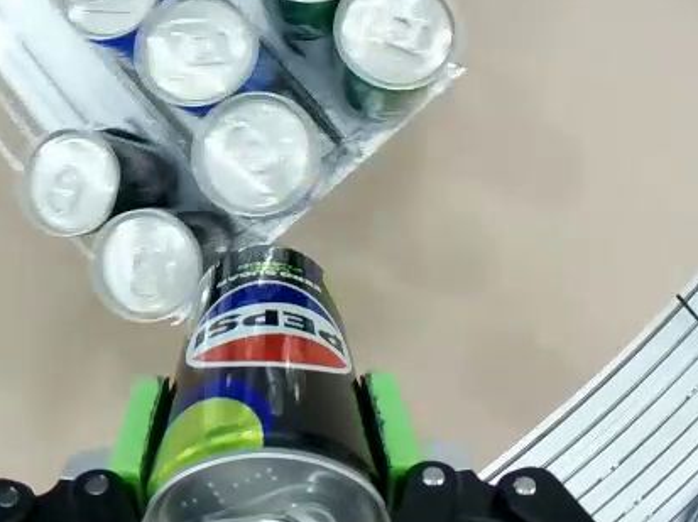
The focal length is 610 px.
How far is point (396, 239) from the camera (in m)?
0.386
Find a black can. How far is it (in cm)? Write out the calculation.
Location: (93, 176)
Edge pixels: (99, 131), (102, 224)
Size in pixels = √((102 − 99)² + (224 − 131)²) = 93 px
Physical size ≈ 4.4 cm
Depth = focal length × physical size ÷ size in pixels = 610 × 4.4 ÷ 93 = 28.9 cm
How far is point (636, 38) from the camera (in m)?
0.363
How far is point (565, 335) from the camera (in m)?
0.376
